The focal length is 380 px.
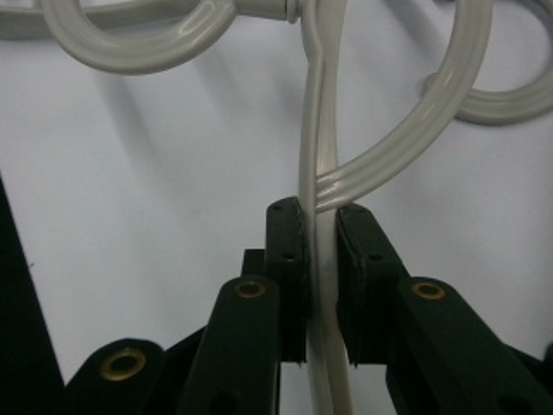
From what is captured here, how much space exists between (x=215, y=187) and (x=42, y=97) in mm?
95

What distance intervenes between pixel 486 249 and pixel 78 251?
0.152 meters

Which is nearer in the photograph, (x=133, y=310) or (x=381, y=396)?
(x=381, y=396)

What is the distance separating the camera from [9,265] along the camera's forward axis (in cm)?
21.3

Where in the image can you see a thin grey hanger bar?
(318, 173)

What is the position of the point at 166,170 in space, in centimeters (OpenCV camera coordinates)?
(-4.4, -1.5, 15.1)

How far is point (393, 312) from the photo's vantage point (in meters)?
0.069

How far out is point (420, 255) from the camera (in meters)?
0.127

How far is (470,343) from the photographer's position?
5.4 cm

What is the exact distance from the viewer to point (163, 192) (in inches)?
5.87

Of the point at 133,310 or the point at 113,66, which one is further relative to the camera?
the point at 133,310

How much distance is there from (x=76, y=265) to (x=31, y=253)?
2.2cm

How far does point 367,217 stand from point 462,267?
55 mm

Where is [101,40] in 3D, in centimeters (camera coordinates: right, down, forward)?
(-4.3, -4.1, 9.2)

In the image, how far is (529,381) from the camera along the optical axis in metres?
0.047

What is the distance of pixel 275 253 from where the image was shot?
78mm

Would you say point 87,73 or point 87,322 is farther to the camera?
point 87,73

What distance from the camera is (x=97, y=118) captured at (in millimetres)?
162
